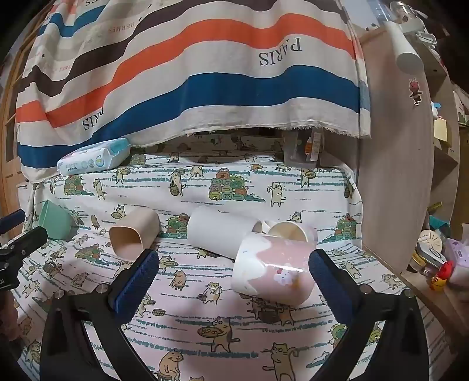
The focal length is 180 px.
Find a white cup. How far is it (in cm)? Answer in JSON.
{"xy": [214, 230], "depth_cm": 28.8}
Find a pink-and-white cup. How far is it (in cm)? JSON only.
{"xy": [271, 270], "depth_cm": 17.9}
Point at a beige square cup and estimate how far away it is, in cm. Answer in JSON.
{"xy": [124, 234], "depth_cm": 30.6}
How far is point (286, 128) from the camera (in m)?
0.318
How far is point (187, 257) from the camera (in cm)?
30.6
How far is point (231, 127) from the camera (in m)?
0.316
